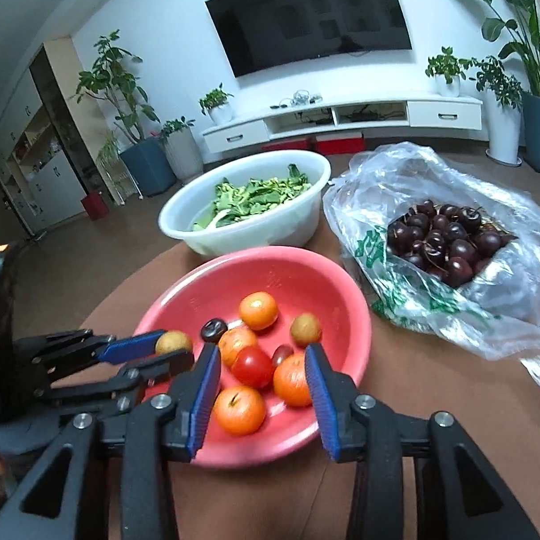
[INFO] the red tomato seen at (x=252, y=369) aperture needed (m): 0.03
[INFO] Distance (the red tomato seen at (x=252, y=369), the dark round fruit seen at (x=488, y=243)) (m): 0.25
[INFO] nearest to cam (the red bowl seen at (x=303, y=280)|the red tomato seen at (x=252, y=369)): red tomato
